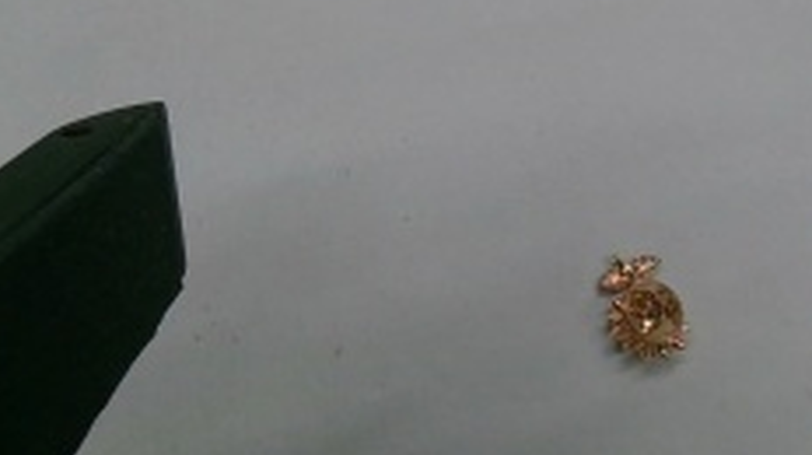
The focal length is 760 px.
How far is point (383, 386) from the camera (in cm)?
13.3
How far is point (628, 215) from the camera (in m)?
0.16
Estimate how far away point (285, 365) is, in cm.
13.3
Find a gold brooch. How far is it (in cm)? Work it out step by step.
Location: (645, 313)
Edge pixels: (635, 257), (652, 357)
Apparent size = √((652 − 635)² + (357 − 257)²) = 101 px
Actual size ≈ 2.0 cm
Distance from the camera = focal length × actual size ÷ apparent size = 760 × 2.0 ÷ 101 = 15.0 cm
